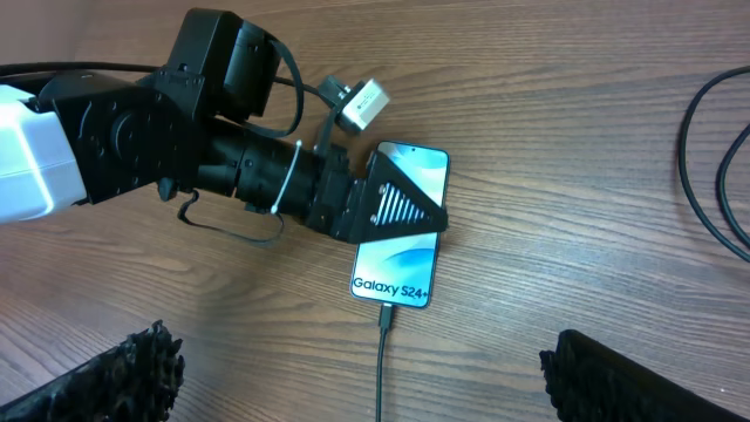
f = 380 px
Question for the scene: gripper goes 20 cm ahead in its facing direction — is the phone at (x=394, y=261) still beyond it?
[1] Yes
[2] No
1
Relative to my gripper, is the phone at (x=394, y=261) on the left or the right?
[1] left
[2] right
2
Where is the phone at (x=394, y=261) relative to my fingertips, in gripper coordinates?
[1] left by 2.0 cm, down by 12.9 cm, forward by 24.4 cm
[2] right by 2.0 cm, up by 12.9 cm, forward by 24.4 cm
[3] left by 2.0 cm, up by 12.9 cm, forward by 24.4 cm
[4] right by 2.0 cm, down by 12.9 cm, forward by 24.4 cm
4
